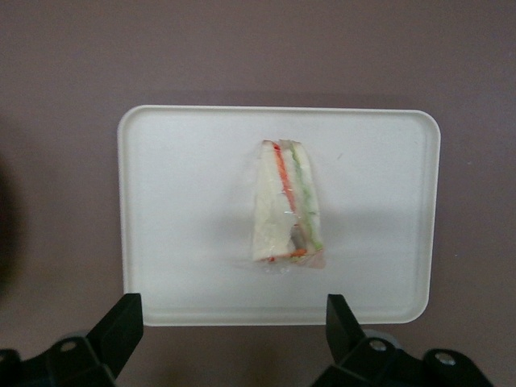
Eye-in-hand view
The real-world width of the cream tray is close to 27.0 cm.
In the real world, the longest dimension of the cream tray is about 38.4 cm.
